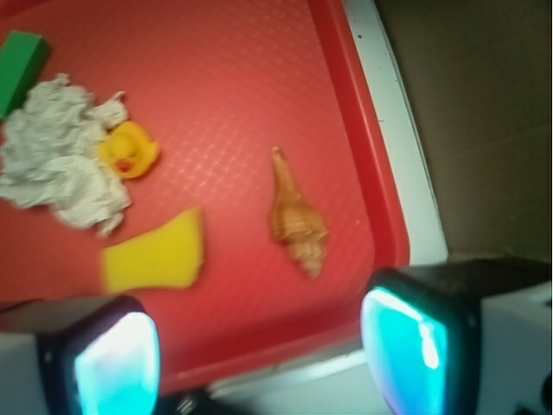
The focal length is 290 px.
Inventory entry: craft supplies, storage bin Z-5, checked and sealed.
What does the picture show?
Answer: A gripper's two glowing fingertips hover over a red tray holding a spiral shell, a small rubber duck, a yellow piece, a green block and crumpled pale paper or cloth.
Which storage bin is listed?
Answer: Bin Z-5.
How much distance separates the camera from the spot at pixel (391, 145)? Use a full sentence.
Answer: The range from the camera to the spot at pixel (391, 145) is 22.7 centimeters.
The spot at pixel (391, 145) and the red tray near (259, 78): distance? Use a full sentence.
Answer: The Euclidean distance from the spot at pixel (391, 145) to the red tray near (259, 78) measures 11.8 centimeters.
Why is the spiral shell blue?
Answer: It isn't blue; it's orange-brown.
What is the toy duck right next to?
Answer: The crumpled pale paper or cloth.
camera to the red tray near (259, 78) distance pls
Use a full sentence.
Answer: The red tray near (259, 78) lies at roughly 21.5 centimeters from the camera.
